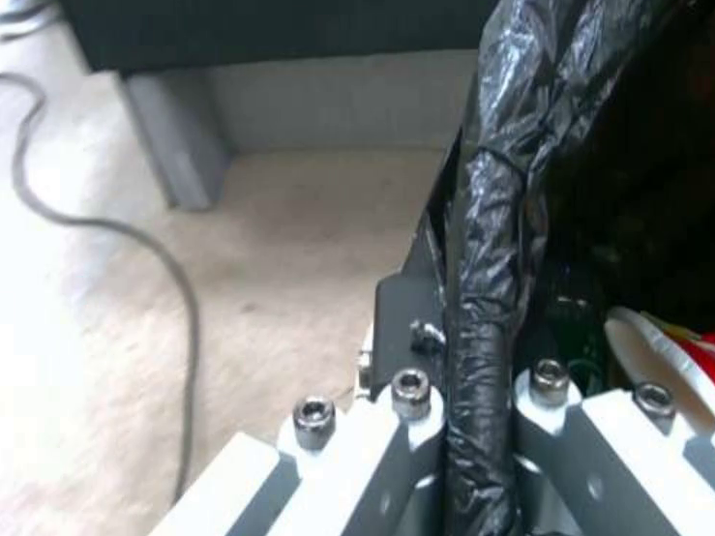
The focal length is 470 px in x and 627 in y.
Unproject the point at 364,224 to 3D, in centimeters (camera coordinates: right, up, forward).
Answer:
(1.1, 4.3, 64.0)

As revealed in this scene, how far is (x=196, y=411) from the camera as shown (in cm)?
51.7

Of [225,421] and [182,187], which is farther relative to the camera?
[182,187]

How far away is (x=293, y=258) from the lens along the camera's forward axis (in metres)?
0.632

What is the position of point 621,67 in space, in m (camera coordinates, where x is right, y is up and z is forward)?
(0.064, 0.036, 0.110)

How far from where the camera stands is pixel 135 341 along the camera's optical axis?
1.939 feet

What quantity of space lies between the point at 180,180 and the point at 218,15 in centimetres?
24.5

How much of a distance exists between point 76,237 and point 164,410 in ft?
1.060

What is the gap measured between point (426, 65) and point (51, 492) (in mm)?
549

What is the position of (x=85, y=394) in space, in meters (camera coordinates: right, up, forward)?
(-0.312, -0.109, 0.558)

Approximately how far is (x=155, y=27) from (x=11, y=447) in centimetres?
37.4

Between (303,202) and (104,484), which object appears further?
(303,202)

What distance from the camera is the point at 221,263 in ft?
2.116

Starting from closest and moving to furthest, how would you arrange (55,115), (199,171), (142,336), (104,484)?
(104,484)
(142,336)
(199,171)
(55,115)

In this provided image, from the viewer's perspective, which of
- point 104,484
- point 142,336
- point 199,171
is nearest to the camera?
point 104,484

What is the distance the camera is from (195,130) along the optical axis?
66.3cm

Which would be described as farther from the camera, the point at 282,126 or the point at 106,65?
the point at 282,126

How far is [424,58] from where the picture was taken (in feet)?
1.931

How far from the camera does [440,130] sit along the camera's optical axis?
0.653 meters

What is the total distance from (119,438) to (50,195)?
431mm

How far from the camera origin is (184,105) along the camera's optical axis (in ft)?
2.038

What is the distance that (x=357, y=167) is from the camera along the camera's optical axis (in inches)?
28.05

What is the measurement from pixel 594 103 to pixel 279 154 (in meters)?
0.683
